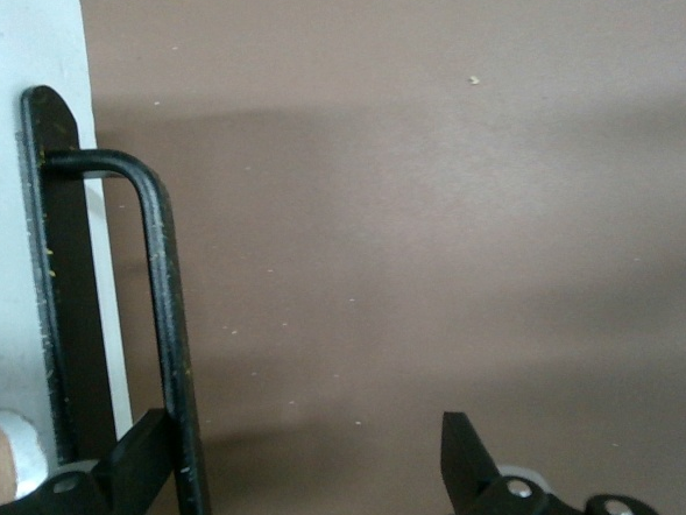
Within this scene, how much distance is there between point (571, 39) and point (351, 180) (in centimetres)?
17.7

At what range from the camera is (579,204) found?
30.3cm

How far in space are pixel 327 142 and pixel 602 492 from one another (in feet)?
0.971

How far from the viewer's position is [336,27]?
29.8 centimetres

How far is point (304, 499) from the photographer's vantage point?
0.946 feet

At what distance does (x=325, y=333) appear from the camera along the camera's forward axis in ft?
0.957

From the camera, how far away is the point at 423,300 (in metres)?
0.296

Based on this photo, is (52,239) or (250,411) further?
(250,411)

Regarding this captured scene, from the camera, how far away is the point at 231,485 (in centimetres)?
28.6

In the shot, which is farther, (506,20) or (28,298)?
(506,20)

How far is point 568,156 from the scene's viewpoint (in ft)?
0.994

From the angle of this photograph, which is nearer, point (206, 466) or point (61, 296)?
point (61, 296)

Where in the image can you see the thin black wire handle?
[163, 321]

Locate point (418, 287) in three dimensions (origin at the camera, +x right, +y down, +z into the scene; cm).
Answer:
(4.9, 2.0, 29.6)

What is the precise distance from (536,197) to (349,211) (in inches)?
4.90

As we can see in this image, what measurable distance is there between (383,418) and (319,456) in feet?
0.158

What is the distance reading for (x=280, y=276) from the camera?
29.1 centimetres

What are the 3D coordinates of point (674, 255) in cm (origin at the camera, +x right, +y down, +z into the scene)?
(22.4, -0.1, 30.5)
